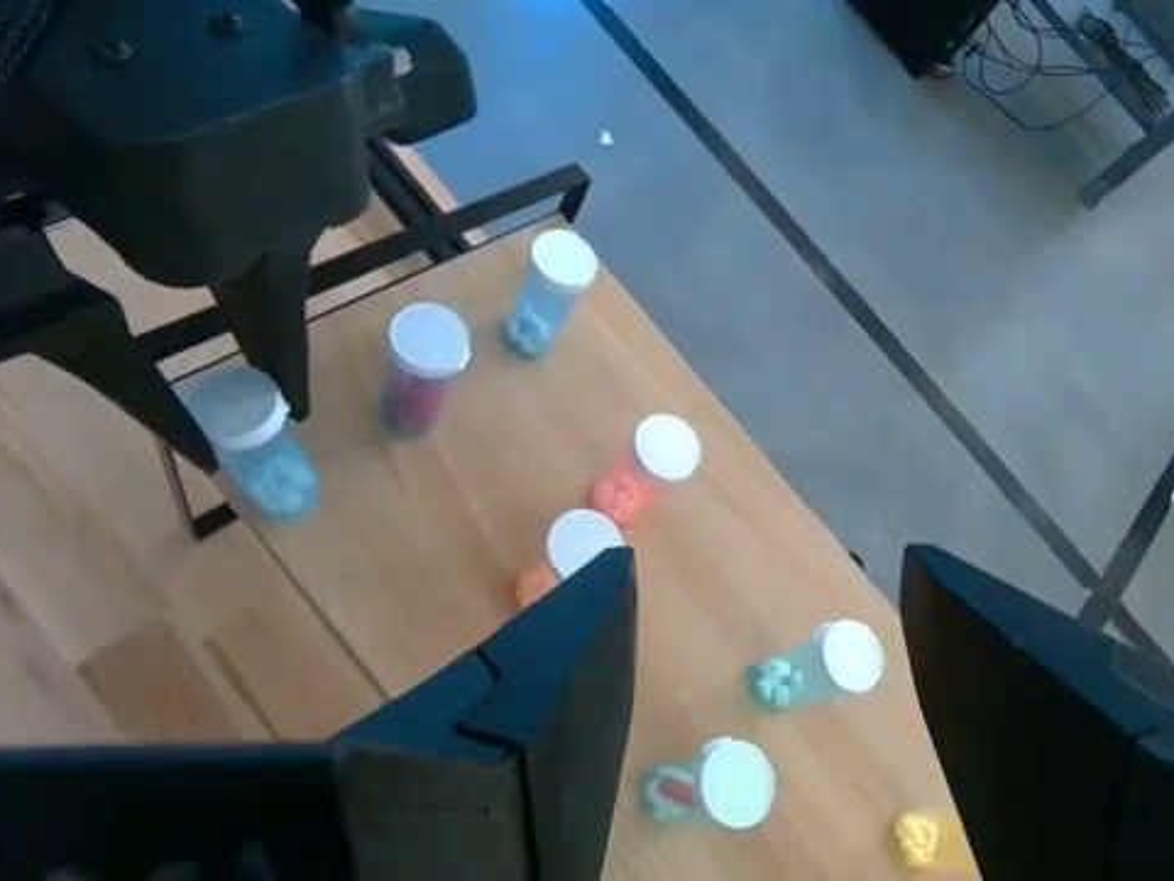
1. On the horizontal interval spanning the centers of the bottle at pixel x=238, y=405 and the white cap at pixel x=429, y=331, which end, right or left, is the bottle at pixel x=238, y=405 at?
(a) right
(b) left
b
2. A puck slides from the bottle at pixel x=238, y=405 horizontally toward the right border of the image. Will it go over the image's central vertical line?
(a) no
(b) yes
b
